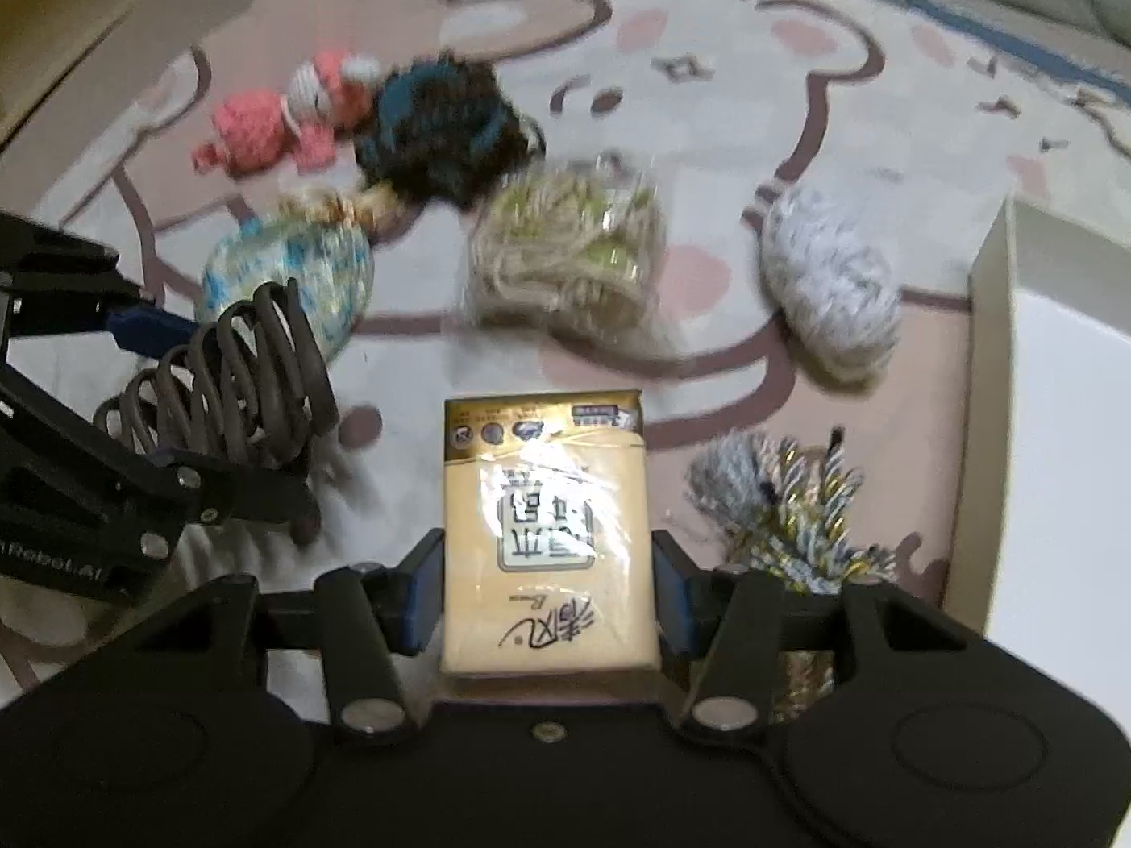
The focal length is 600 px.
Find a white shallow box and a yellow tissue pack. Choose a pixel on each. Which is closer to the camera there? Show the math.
White shallow box: at (1045, 596), depth ~ 15.7 cm
Yellow tissue pack: at (542, 476), depth ~ 13.1 cm
Compare the depths: 13.1 < 15.7
Answer: yellow tissue pack
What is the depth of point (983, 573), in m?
0.14
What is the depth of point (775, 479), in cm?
16.4
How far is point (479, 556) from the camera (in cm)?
12.4
